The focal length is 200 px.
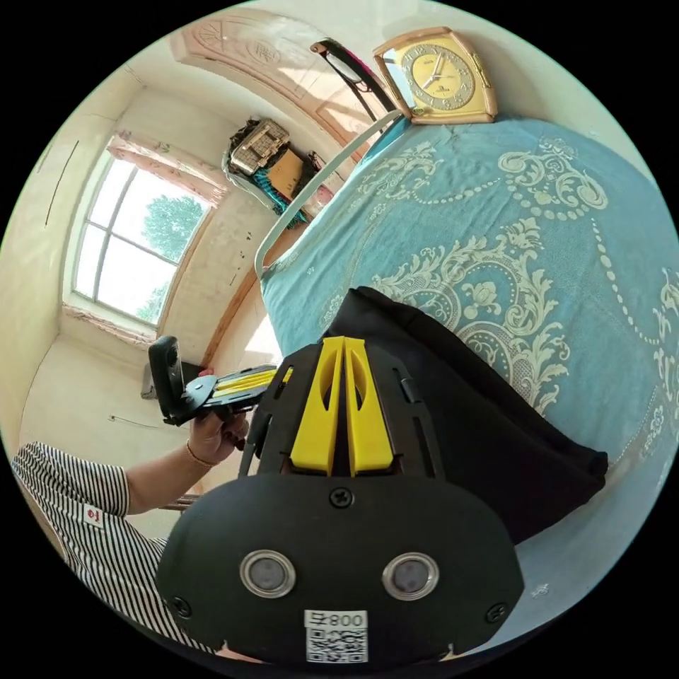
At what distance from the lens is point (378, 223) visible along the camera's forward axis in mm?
475

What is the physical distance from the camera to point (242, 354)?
8.366 feet

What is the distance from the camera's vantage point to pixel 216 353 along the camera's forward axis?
3.497m

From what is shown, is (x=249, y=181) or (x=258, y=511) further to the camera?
(x=249, y=181)

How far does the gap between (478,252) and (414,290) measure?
140 millimetres

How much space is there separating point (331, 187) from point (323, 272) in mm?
2198

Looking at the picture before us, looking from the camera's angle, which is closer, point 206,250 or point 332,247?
point 332,247

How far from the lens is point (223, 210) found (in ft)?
7.343

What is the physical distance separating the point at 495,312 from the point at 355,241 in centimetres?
40.8

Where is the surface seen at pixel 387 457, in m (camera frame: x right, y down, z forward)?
(0.016, 0.039, 0.060)

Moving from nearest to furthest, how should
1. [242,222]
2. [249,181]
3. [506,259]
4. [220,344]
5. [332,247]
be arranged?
[506,259] → [332,247] → [249,181] → [242,222] → [220,344]

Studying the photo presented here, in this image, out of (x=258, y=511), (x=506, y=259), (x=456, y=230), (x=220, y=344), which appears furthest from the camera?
(x=220, y=344)

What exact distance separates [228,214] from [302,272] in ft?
9.435

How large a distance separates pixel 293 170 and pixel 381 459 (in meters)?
2.785

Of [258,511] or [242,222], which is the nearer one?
[258,511]

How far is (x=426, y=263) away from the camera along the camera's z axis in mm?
346

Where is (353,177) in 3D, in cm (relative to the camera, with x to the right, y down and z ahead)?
(4.8, -67.4, 63.5)

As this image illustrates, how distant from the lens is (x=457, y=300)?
0.287 m

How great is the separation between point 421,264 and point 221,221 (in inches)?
129.40

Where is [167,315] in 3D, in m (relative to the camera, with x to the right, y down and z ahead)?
(-3.175, -0.517, 2.753)

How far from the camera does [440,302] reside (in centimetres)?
30.8

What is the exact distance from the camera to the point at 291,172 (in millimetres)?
1784

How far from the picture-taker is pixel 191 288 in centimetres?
274.9
